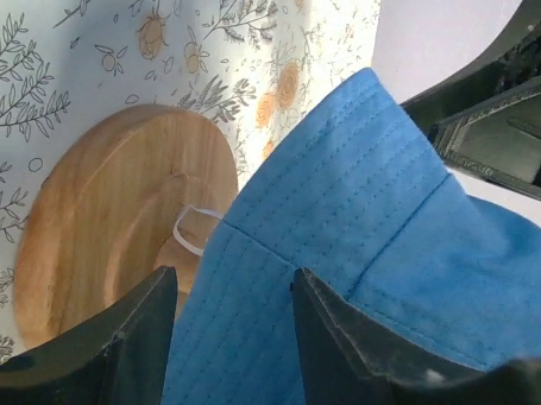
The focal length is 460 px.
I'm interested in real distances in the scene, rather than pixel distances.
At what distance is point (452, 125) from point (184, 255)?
0.14 meters

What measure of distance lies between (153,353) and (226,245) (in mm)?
49

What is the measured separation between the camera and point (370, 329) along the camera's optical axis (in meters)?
0.09

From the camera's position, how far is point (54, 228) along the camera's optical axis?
17.8 centimetres

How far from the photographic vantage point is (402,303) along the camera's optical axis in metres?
0.14

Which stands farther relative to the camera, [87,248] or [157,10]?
[157,10]

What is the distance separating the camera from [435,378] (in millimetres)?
66

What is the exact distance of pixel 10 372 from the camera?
0.07 metres

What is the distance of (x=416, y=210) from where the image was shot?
6.31 inches

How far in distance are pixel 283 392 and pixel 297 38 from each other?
302 millimetres

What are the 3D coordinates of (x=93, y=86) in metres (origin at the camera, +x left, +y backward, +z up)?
(0.076, -0.195, 0.050)

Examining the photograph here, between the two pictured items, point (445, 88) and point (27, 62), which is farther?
point (445, 88)

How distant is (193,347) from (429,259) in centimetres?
8.2

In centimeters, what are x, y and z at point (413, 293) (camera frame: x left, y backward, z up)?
(-4.5, -14.7, -2.9)

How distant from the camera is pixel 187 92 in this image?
25.8 centimetres

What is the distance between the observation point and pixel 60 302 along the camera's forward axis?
184mm

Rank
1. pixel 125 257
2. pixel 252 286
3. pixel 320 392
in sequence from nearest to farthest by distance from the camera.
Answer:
1. pixel 320 392
2. pixel 252 286
3. pixel 125 257

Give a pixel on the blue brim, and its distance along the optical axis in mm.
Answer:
[396, 280], 150 mm
